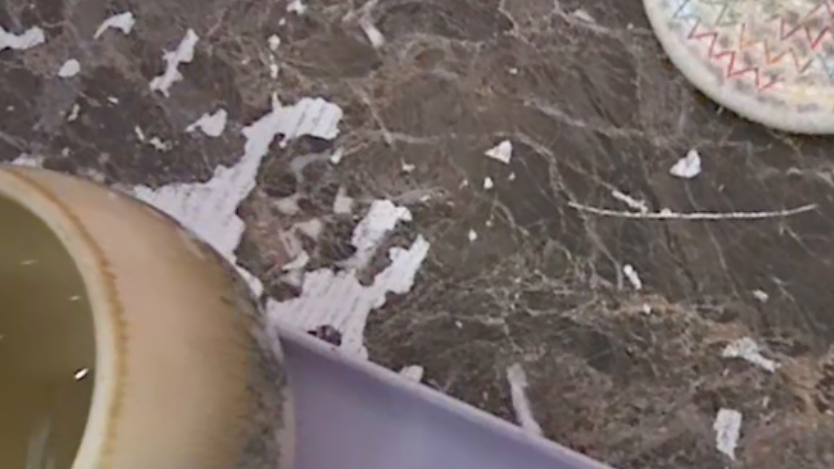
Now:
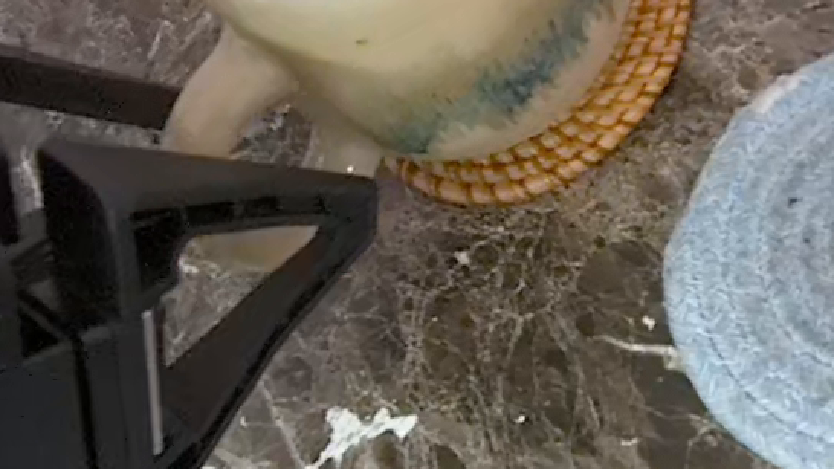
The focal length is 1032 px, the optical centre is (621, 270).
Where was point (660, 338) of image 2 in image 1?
out of view
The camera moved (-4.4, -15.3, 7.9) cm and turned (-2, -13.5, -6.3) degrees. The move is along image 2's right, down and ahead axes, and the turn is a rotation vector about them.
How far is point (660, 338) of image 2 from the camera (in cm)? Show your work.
In image 1: out of view, so can't triangulate
Estimated depth: about 26.1 cm
